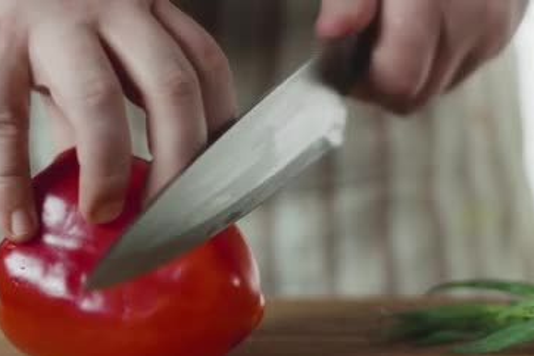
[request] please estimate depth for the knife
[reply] roughly 0.631 metres
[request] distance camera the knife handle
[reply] roughly 0.677 metres
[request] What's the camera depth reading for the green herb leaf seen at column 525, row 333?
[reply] roughly 0.660 metres
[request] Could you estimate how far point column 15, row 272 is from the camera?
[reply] roughly 0.647 metres
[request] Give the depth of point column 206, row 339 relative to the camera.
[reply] roughly 0.633 metres
